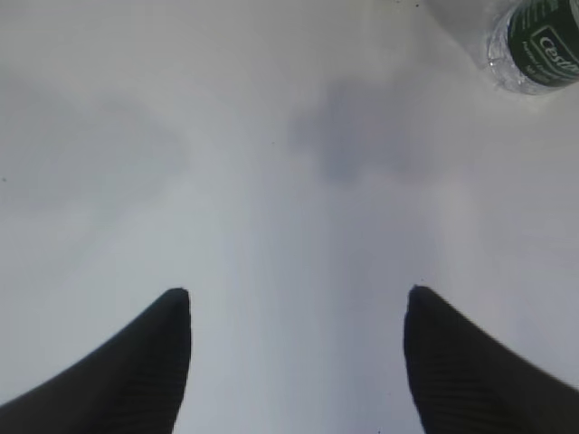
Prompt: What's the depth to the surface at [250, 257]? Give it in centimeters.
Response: 28.0 centimetres.

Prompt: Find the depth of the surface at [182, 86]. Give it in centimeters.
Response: 27.9 centimetres.

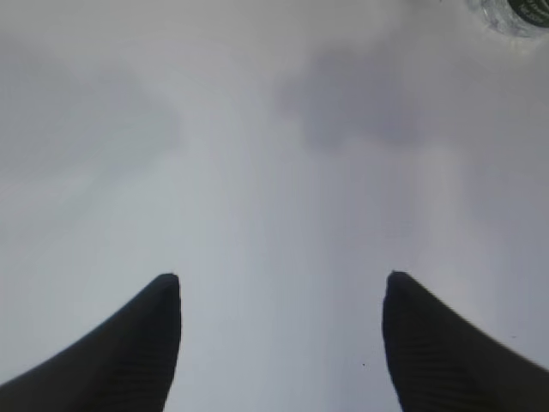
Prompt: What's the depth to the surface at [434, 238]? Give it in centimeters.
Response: 28.5 centimetres.

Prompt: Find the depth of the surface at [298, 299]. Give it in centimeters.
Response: 28.0 centimetres.

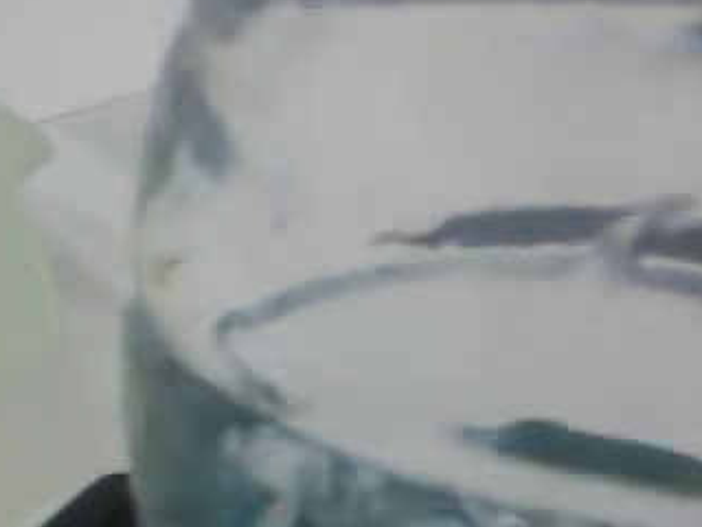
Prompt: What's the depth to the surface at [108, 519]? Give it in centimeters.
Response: 10.7 centimetres.

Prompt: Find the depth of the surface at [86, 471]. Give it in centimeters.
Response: 21.2 centimetres.

